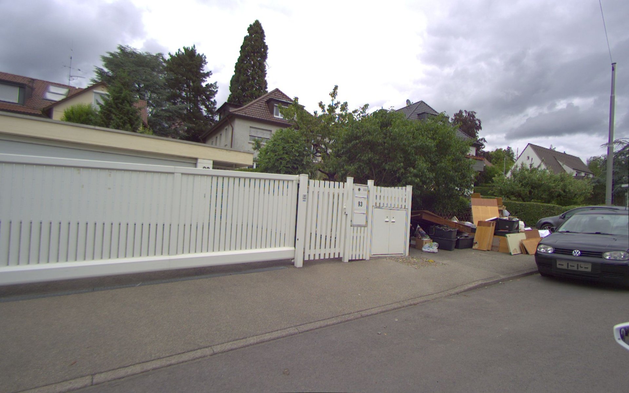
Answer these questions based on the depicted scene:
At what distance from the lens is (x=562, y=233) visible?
6323 mm

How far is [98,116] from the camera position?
1595 cm

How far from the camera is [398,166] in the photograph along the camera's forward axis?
27.7 ft

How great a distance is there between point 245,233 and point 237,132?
2292 cm

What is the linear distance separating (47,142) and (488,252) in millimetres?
12586

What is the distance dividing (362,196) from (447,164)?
13.6 feet

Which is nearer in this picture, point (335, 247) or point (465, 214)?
point (335, 247)

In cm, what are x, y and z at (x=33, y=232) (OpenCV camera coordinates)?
(-360, 41, 409)

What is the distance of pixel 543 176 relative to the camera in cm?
2203

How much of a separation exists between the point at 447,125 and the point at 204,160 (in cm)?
791

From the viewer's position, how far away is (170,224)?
5.01m

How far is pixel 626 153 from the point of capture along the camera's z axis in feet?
130

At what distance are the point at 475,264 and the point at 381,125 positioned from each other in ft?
14.5

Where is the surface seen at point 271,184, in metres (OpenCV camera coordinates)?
(-0.85, -0.25, 6.02)

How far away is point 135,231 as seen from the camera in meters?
4.77

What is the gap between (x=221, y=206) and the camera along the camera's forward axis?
552 centimetres

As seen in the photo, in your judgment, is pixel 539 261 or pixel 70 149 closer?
pixel 539 261

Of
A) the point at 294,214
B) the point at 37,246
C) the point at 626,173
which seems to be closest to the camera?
the point at 37,246

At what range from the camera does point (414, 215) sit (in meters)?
9.29

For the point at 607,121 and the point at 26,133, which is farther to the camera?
the point at 607,121

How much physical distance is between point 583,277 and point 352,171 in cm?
529

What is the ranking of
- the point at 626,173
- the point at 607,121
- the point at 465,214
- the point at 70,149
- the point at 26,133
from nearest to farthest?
the point at 26,133
the point at 70,149
the point at 465,214
the point at 607,121
the point at 626,173

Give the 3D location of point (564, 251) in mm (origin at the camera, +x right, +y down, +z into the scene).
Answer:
(4779, 966, 6212)
